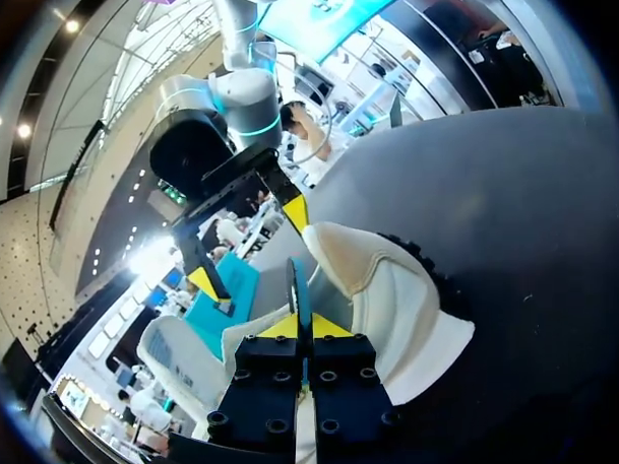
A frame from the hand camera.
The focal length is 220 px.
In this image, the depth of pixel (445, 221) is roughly 19.1 centimeters.
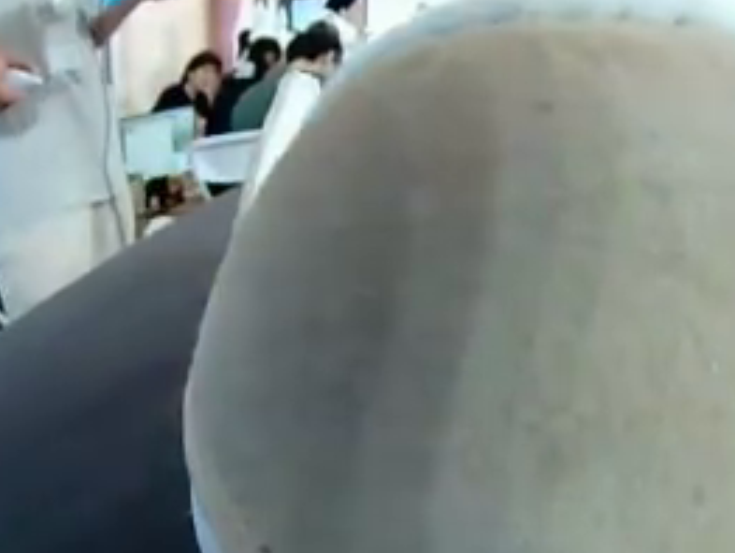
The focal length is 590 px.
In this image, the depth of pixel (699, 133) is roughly 3.9 centimeters.
